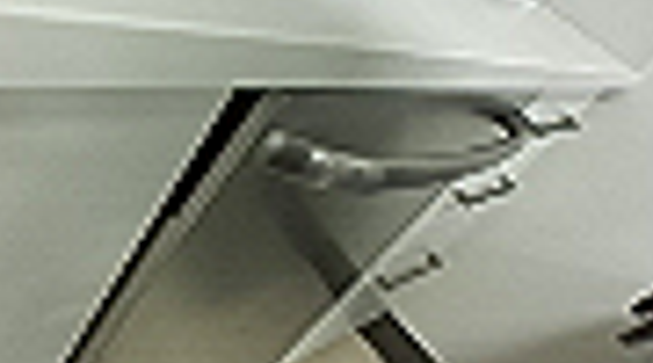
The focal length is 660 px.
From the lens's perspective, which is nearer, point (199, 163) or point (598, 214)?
point (199, 163)

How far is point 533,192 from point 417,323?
41.5 centimetres

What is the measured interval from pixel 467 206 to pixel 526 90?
1.548 feet

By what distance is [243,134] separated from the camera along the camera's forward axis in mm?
471

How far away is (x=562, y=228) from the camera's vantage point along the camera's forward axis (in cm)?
144.0

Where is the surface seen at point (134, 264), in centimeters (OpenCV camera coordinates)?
(-16.6, 7.2, 55.6)

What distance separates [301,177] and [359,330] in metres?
1.24

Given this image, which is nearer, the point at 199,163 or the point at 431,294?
the point at 199,163

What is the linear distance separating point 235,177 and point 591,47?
939 millimetres

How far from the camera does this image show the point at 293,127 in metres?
0.51

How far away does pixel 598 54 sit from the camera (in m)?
1.22

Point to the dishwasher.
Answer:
[344, 235]

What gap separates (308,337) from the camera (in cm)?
126.3

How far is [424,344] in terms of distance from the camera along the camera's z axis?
1617 millimetres

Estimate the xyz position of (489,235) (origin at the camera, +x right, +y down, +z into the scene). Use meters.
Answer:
(0.351, 0.118, 1.511)

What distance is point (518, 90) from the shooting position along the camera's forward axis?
2.806 feet

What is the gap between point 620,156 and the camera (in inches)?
54.09
